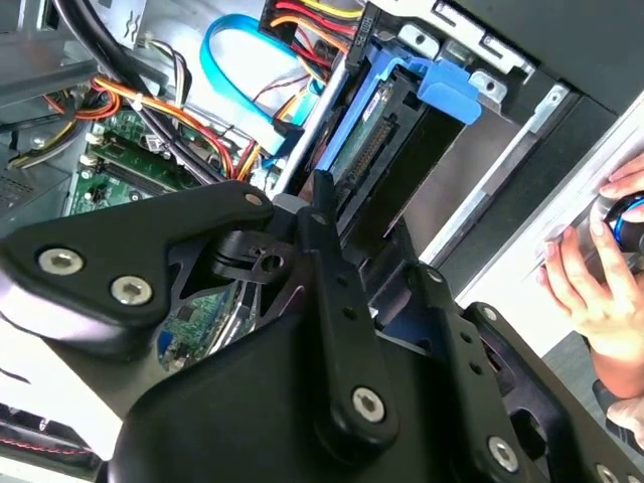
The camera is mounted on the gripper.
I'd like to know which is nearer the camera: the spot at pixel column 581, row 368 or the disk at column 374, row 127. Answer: disk at column 374, row 127
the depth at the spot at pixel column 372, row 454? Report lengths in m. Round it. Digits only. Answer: 0.06
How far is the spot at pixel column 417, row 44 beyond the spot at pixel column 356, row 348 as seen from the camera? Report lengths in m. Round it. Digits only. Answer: 0.08
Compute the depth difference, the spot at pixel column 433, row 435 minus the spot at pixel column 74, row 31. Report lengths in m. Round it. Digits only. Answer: -0.12
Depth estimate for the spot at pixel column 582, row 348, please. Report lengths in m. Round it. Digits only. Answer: 1.59
